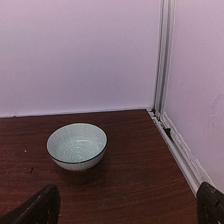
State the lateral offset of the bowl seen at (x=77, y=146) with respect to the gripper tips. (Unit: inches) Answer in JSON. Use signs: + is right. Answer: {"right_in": -4}
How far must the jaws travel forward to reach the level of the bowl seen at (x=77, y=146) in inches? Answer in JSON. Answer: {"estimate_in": 7}
